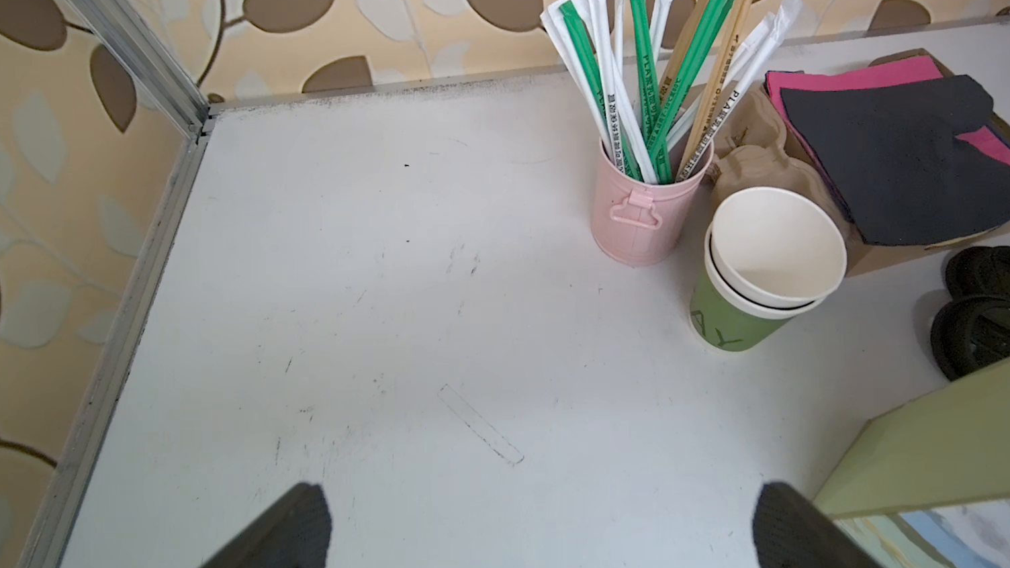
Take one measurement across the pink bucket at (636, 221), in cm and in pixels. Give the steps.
Real span ≈ 8.2 cm
Edge pixels: (595, 195), (689, 206)
Span in the image = sqrt((689 - 595)^2 + (206 - 195)^2) = 95 px
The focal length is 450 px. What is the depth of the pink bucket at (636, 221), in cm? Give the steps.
Distance from the camera = focal length * real span / span in the image = 450 * 8.2 / 95 = 38.8 cm
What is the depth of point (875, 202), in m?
0.394
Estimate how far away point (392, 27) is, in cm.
56.3
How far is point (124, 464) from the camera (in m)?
0.366
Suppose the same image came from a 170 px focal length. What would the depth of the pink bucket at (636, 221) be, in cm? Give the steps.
Distance from the camera = focal length * real span / span in the image = 170 * 8.2 / 95 = 14.7 cm
